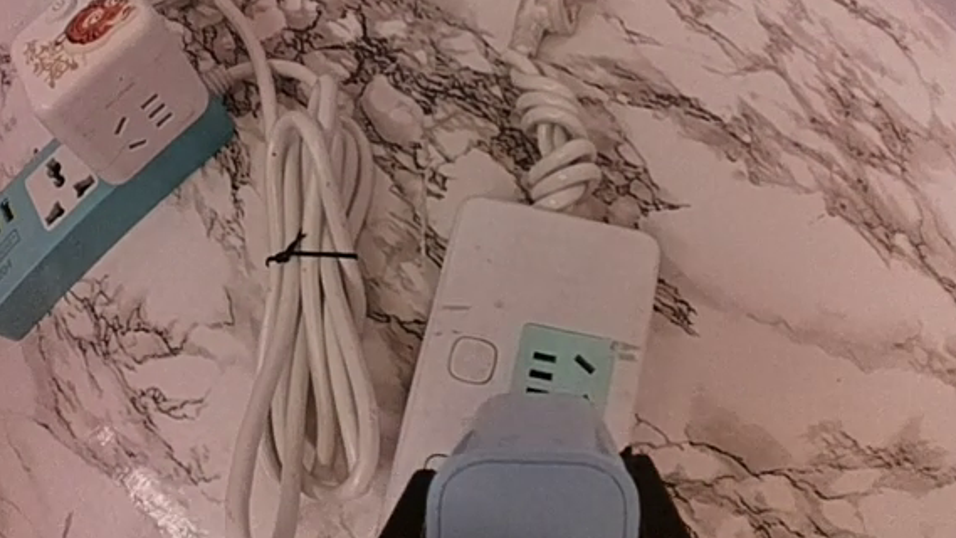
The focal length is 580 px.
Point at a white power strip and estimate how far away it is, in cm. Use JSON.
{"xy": [545, 296], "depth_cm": 20.3}
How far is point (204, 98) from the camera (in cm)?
21.0
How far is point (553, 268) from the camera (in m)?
0.207
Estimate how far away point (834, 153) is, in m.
0.274
